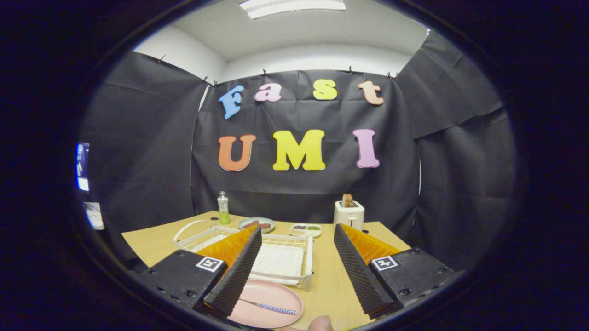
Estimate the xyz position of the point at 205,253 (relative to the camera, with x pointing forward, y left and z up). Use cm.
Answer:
(7.2, 6.7, -7.0)

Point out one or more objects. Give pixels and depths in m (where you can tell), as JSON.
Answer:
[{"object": "small divided tray", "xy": [305, 229], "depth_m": 0.690}, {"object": "white dish rack", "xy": [280, 259], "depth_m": 0.382}, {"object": "wooden table", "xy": [329, 275], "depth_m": 0.289}, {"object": "white toaster", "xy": [349, 214], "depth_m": 0.572}, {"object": "white handle", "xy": [178, 233]}, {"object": "pink plate", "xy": [271, 294]}]

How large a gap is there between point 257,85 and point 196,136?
735 millimetres

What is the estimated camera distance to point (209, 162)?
3.281 ft

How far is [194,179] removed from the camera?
3.198ft

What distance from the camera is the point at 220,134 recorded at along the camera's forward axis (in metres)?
1.049

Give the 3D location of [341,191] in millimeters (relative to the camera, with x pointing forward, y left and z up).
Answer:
(919, -276, -168)

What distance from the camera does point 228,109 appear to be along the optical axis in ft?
3.462

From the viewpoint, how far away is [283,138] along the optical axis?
1.004 meters

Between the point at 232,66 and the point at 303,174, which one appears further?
the point at 232,66

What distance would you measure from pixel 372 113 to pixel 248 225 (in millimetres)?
1193

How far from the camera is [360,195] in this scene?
0.909 m

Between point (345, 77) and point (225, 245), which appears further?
point (345, 77)

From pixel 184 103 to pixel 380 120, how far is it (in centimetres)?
159.7

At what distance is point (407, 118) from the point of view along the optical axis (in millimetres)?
857

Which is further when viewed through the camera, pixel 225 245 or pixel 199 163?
pixel 199 163

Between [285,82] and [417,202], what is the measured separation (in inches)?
59.89

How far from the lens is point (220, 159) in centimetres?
101.4
